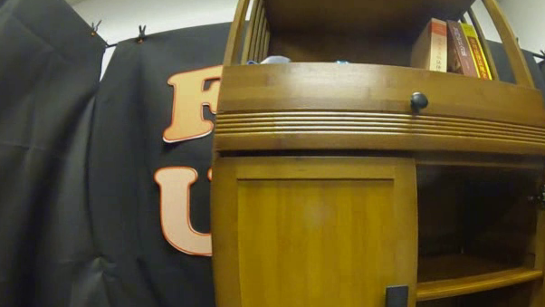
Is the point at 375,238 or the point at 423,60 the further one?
the point at 423,60

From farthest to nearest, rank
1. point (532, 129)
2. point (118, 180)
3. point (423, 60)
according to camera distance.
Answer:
point (118, 180) → point (423, 60) → point (532, 129)

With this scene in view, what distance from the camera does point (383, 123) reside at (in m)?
0.385

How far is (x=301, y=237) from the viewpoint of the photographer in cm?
36.6

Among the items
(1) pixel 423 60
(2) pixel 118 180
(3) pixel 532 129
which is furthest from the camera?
(2) pixel 118 180

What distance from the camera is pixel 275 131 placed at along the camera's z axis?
0.398 meters

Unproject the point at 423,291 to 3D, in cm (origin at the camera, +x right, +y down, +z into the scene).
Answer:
(22.4, 23.4, 34.8)

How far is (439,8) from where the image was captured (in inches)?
26.41

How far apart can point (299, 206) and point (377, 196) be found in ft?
0.353

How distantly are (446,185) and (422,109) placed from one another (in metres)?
0.398

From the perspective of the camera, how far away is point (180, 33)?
1.168 metres

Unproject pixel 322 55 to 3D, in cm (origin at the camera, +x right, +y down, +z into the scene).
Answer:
(14.7, -36.0, 87.5)

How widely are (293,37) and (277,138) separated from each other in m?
0.655

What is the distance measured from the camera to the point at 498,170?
1.286 ft

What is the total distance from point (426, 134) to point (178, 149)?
80.8 cm

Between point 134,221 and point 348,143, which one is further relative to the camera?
point 134,221

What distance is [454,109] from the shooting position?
0.380m

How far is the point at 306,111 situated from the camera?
40.3cm

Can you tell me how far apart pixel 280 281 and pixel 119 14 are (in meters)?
1.962

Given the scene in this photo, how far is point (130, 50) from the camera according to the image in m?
1.124

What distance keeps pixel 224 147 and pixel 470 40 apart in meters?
0.683

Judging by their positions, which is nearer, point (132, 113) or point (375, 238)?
point (375, 238)

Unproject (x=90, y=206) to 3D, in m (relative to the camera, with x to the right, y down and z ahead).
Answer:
(-0.631, 0.171, 0.840)
